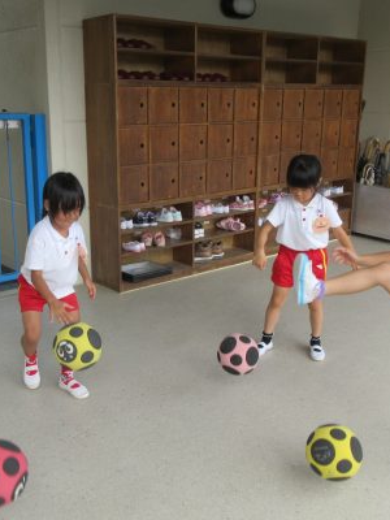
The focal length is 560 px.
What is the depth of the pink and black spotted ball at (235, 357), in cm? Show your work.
Endpoints: (216, 354), (259, 354)
True span ≈ 22.6 cm
Apparent span = 259 - 216 = 43 px
Depth = focal length × true span / apparent span = 560 × 22.6 / 43 = 294.3 cm
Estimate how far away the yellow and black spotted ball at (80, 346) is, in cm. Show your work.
Endpoints: (53, 346), (102, 346)
True span ≈ 23.5 cm
Apparent span = 102 - 53 = 49 px
Depth = focal length × true span / apparent span = 560 × 23.5 / 49 = 268.6 cm
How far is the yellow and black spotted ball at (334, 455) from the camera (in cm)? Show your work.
Endpoints: (305, 452), (363, 452)
True span ≈ 22.3 cm
Apparent span = 363 - 305 = 58 px
Depth = focal length × true span / apparent span = 560 × 22.3 / 58 = 215.3 cm
